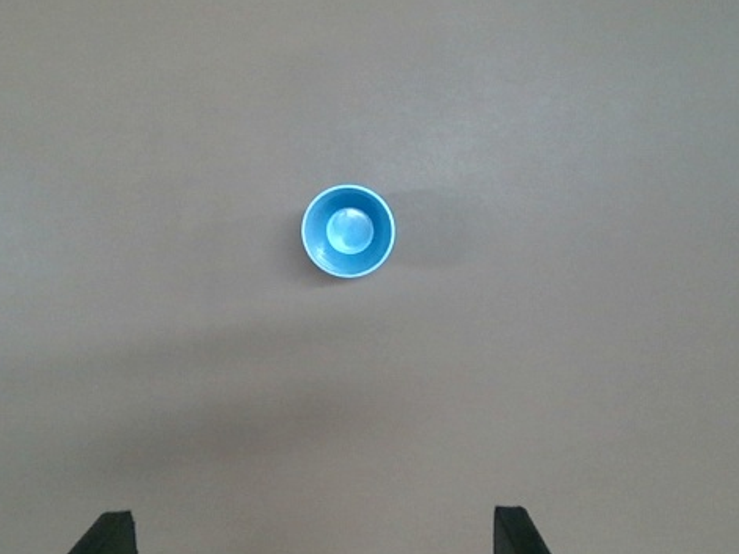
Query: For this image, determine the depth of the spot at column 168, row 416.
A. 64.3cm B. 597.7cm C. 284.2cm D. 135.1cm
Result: A
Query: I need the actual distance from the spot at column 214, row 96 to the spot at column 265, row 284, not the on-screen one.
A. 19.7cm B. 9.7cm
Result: A
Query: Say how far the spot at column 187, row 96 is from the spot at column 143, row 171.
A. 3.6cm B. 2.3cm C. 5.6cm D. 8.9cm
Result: D
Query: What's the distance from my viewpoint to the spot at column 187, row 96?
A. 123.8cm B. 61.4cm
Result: B
